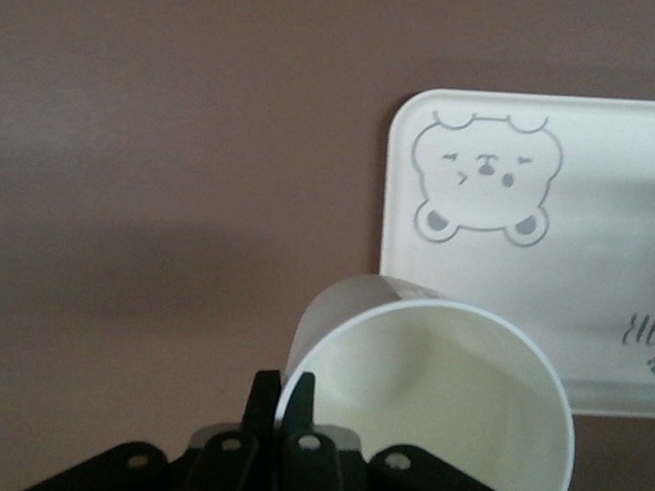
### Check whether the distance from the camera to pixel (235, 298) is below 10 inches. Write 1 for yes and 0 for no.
0

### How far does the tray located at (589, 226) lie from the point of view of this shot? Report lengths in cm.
Approximately 37.6 centimeters.

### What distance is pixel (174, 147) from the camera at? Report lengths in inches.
14.3 inches.

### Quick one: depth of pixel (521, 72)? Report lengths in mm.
359 millimeters, roughly.

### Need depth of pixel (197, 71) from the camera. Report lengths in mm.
Somewhere near 354 millimeters.

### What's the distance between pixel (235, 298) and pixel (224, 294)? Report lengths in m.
My estimate is 0.008 meters.

